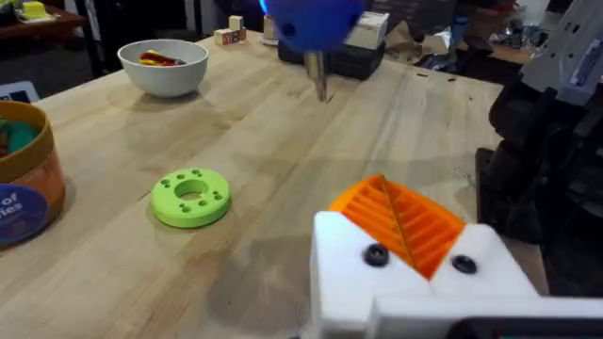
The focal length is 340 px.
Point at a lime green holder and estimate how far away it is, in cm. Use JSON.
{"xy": [191, 192], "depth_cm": 41.7}
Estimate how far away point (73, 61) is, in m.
2.989
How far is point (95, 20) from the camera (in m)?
2.473
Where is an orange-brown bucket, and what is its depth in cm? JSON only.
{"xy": [32, 184], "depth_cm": 31.8}
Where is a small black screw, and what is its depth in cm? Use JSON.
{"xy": [380, 262], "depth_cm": 10.8}
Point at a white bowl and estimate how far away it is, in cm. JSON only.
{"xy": [166, 81], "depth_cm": 57.2}
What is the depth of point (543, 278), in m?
0.363
